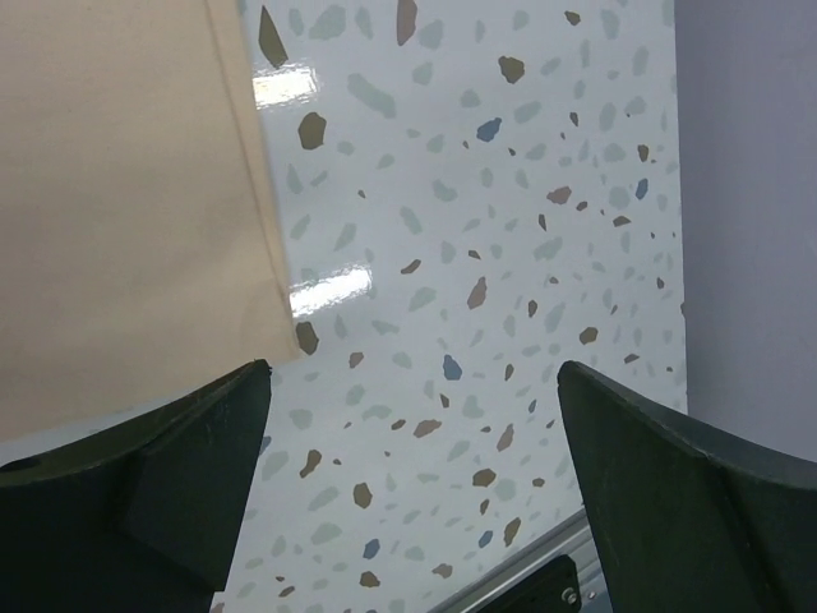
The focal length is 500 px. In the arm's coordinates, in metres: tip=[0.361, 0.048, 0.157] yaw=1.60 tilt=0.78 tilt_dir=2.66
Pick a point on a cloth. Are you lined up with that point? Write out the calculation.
Cloth: at (128, 190)
Where the gripper would land if lowered vertically: (299, 295)
Offset right in the picture: about -0.078 m
Offset up in the picture: about 0.056 m
Picture right, in the arm's axes = (cos(yaw), sin(yaw)) = (cos(1.60), sin(1.60)) = (-0.029, 1.000)
Picture up, in the arm's axes = (-sin(yaw), cos(yaw)) = (-1.000, -0.029)
Move = offset right * picture right + offset up * picture up = -0.078 * (-0.029, 1.000) + 0.056 * (-1.000, -0.029) = (-0.054, -0.080) m
Goal = tip + move = (0.361, 0.048) + (-0.054, -0.080) = (0.307, -0.032) m
Distance to move = sqrt((-0.054)^2 + (-0.080)^2) = 0.097 m
Lined up (within 0.02 m)? 0.097 >= 0.02, so no
